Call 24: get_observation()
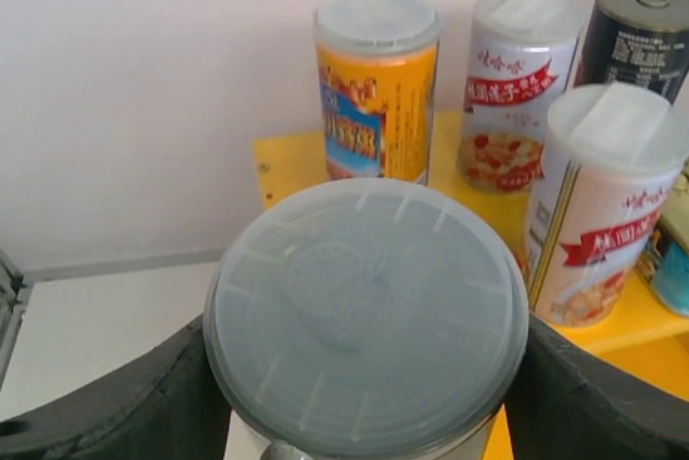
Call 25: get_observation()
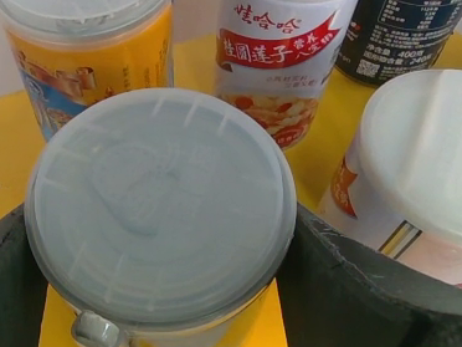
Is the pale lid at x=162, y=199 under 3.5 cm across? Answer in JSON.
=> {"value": false}
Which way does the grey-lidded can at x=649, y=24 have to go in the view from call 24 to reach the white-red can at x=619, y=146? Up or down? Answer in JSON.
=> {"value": "down"}
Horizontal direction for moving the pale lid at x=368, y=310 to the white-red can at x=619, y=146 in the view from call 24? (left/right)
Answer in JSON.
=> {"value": "right"}
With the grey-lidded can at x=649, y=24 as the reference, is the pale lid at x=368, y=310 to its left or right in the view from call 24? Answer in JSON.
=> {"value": "left"}
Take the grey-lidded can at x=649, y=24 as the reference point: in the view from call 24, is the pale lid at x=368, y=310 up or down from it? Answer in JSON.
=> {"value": "down"}
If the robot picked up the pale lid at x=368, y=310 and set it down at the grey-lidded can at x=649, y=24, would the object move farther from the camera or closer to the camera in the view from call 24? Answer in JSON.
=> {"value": "farther"}
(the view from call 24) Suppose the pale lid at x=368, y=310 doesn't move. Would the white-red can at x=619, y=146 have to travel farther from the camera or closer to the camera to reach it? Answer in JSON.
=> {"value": "closer"}
